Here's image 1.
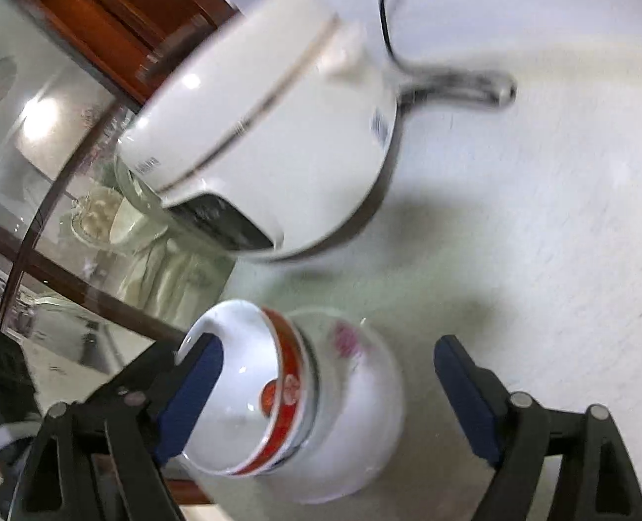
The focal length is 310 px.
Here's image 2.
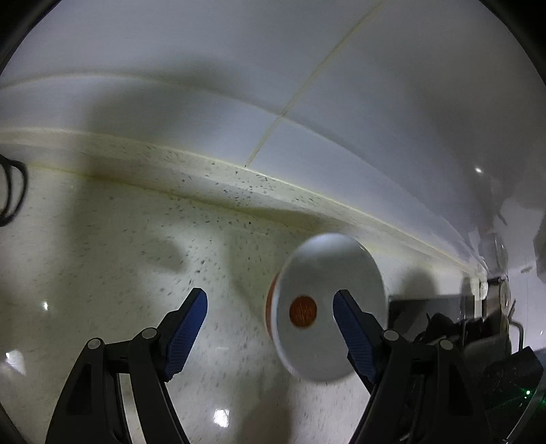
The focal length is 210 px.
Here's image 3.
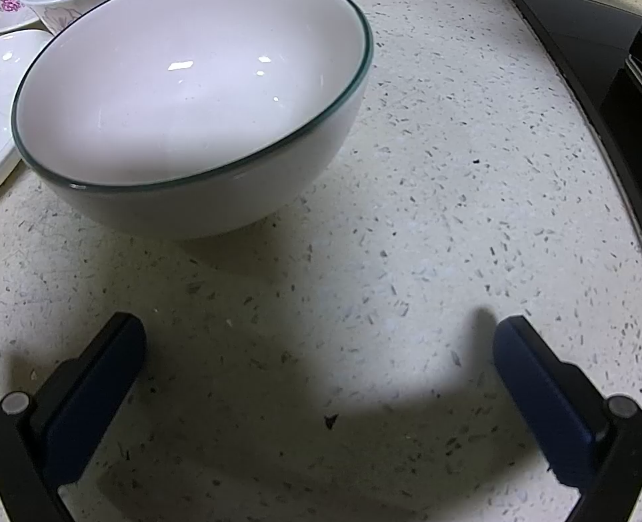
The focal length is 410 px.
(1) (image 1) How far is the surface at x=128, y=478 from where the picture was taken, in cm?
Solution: 4.4 cm.
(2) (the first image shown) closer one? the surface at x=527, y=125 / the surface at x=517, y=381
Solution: The surface at x=517, y=381.
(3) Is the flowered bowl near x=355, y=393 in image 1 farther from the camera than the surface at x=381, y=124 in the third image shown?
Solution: Yes.
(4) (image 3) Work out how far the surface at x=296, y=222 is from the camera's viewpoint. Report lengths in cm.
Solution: 13.1 cm.
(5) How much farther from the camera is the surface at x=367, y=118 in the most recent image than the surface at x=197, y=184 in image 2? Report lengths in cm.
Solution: 3.2 cm.
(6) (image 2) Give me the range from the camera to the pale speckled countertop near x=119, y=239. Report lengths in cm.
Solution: 10.5 cm.
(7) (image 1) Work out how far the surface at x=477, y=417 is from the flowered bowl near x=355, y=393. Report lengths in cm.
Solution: 12.4 cm.
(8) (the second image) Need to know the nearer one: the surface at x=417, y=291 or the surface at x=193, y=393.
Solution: The surface at x=193, y=393.
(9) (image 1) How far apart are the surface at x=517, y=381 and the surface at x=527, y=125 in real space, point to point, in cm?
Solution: 23.6 cm.
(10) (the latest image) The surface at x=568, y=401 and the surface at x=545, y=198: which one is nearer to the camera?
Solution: The surface at x=568, y=401.
